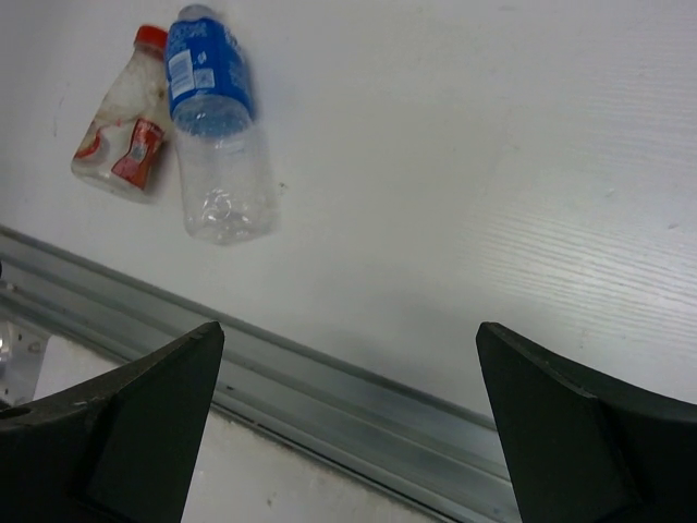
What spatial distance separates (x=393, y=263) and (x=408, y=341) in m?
0.056

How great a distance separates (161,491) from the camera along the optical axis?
4.07 inches

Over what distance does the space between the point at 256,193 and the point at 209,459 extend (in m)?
0.222

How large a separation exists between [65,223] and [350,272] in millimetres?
324

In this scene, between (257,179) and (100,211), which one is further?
(100,211)

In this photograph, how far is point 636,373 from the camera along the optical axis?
250mm

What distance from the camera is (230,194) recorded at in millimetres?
363

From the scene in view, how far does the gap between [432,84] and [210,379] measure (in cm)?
25.7

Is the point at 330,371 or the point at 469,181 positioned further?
the point at 330,371

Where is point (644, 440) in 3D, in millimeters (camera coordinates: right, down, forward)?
(43, 26, 63)

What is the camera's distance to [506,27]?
0.289 m

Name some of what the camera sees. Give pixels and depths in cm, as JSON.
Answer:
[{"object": "red-capped bottle", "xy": [120, 136], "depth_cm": 35.5}, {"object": "aluminium rail", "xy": [327, 392], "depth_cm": 32.4}, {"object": "blue-labelled bottle", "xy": [218, 131], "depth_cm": 35.4}]

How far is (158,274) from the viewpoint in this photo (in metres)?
0.390

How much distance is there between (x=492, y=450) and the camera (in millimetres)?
277

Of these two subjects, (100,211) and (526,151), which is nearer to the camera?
(526,151)

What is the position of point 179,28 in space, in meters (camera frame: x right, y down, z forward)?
(-0.133, -0.179, 0.322)

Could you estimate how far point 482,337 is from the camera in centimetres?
14.4

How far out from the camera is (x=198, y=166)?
37.5 centimetres
